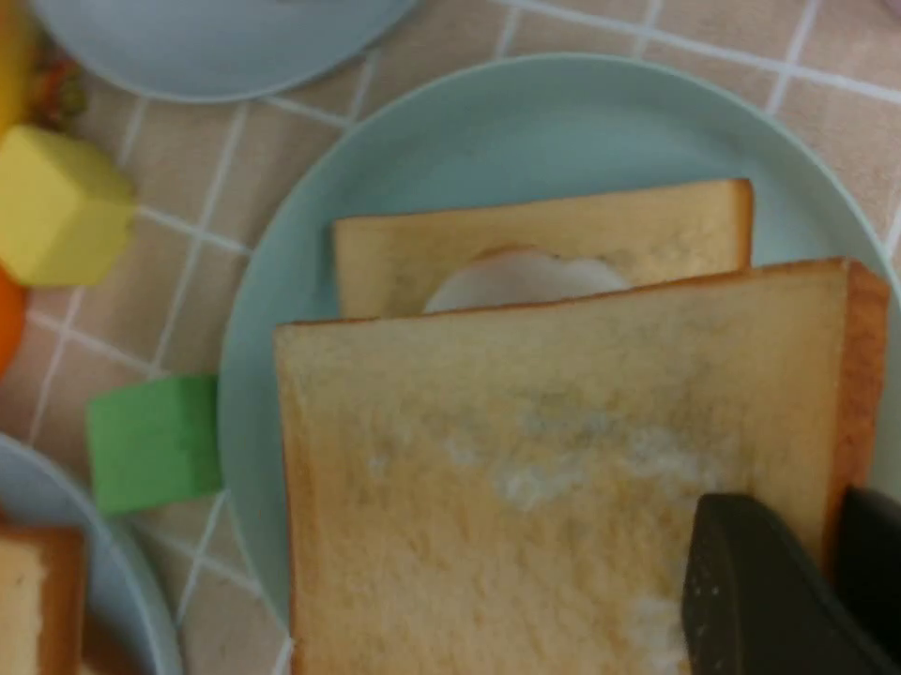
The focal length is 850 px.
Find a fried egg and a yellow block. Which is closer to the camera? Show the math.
Fried egg: pixel (522, 277), depth ≈ 20.4 cm
Yellow block: pixel (49, 206), depth ≈ 27.2 cm
Depths: 20.4 < 27.2
Closer to the camera: fried egg
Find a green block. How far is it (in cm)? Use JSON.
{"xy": [154, 440], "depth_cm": 25.1}
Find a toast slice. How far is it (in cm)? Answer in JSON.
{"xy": [531, 487], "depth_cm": 13.1}
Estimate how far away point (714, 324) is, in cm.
11.3
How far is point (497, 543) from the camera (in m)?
0.13
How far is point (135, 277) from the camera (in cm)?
30.7
